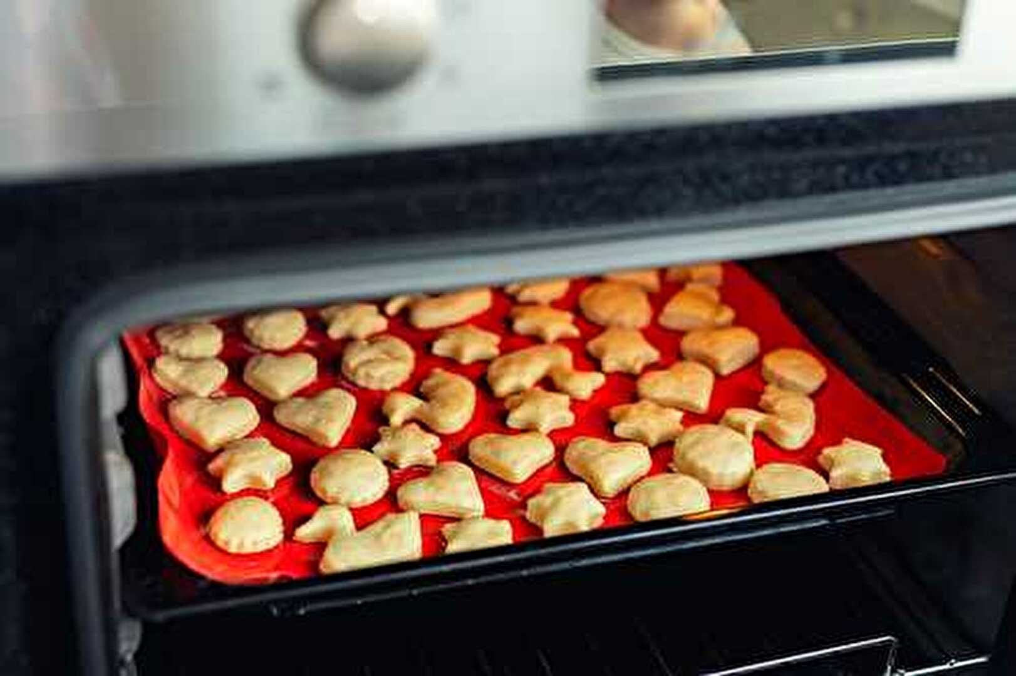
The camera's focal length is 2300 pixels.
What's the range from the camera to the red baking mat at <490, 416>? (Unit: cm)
123.5 centimeters
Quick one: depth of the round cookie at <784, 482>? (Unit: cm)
117.8 centimeters
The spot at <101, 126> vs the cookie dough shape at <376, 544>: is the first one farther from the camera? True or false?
False
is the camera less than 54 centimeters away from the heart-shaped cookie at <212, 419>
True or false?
False
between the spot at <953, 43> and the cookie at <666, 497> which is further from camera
The cookie at <666, 497>
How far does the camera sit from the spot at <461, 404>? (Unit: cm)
121.7 centimeters
